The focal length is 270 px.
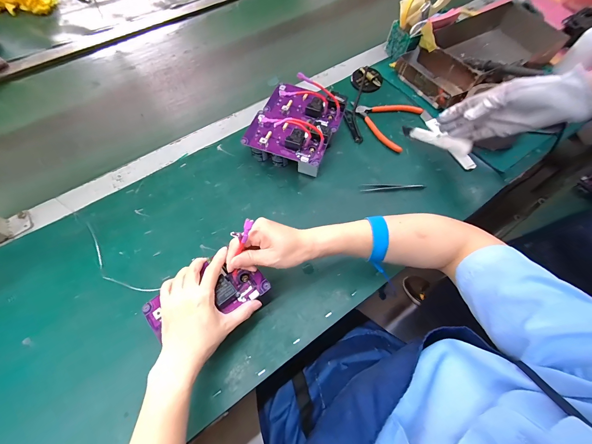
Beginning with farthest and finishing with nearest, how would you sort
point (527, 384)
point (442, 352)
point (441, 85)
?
point (441, 85)
point (442, 352)
point (527, 384)

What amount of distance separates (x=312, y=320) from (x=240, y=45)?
696mm

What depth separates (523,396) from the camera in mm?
196

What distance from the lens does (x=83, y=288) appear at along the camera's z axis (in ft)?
1.289

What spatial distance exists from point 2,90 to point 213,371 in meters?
0.790

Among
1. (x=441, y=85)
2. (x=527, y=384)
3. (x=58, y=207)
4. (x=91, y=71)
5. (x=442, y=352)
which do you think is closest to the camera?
(x=527, y=384)

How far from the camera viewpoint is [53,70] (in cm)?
62.5

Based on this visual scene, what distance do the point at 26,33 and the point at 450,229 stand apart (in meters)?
1.043

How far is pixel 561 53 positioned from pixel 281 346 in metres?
0.841

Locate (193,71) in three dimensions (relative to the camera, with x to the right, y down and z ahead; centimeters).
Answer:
(-24.2, -35.4, 63.5)

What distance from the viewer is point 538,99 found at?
0.364 metres

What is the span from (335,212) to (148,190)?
328 mm

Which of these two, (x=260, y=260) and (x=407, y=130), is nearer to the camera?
(x=260, y=260)

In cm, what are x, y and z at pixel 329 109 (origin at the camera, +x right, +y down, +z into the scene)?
(6.0, -20.3, 48.5)

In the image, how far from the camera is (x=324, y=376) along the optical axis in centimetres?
44.7

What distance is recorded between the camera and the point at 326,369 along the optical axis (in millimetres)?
454

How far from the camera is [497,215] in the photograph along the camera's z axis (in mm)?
1210

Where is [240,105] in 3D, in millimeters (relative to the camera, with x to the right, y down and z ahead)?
(-120, -251, 584)

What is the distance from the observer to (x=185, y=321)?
0.965 ft

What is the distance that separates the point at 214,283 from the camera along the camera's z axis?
316 millimetres

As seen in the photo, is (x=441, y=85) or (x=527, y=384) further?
(x=441, y=85)

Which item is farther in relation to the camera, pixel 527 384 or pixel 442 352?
pixel 442 352

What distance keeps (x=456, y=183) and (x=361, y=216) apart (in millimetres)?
191
